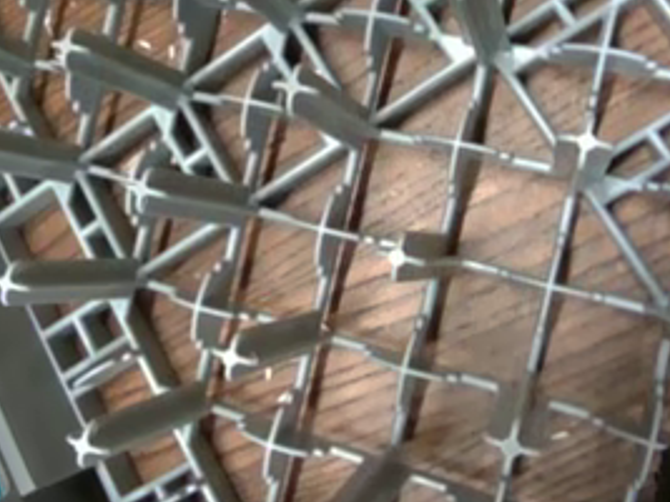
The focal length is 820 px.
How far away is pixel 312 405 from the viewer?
0.31 m

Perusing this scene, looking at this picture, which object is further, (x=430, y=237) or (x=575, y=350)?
(x=575, y=350)

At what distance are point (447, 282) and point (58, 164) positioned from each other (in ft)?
0.49

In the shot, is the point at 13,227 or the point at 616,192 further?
the point at 13,227

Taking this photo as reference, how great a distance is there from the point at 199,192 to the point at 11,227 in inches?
4.76

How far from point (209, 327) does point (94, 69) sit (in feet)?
0.35

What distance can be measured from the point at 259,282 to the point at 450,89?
0.10 m

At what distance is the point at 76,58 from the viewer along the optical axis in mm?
236

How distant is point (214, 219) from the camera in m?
0.28

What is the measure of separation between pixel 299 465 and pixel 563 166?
141 millimetres

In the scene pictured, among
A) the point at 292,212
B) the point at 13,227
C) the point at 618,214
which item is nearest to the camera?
the point at 618,214

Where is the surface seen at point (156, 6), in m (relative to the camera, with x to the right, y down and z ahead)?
(-0.073, -0.099, 0.320)

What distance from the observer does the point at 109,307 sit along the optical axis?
32.1 cm

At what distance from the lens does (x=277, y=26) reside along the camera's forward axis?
0.955 feet

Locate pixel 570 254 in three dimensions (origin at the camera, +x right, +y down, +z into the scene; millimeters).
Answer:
(78, 1, 281)

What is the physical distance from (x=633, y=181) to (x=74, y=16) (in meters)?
0.23

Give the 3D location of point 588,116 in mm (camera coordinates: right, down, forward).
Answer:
(83, -45, 273)

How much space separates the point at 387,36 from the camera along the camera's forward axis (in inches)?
11.31

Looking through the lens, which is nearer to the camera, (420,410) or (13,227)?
(420,410)

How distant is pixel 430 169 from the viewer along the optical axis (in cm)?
29.4

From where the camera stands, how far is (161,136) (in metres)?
0.31

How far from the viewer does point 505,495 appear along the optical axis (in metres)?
0.29

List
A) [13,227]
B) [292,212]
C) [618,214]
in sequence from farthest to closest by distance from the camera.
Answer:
[13,227] → [292,212] → [618,214]
